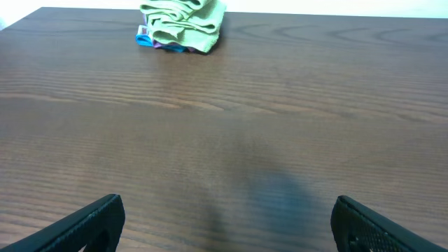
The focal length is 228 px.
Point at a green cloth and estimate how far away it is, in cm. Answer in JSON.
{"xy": [186, 25], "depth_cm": 38.1}
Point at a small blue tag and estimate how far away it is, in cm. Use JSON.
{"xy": [143, 36], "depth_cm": 42.8}
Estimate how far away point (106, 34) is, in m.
0.48
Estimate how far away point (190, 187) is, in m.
0.24
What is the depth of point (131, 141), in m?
0.28
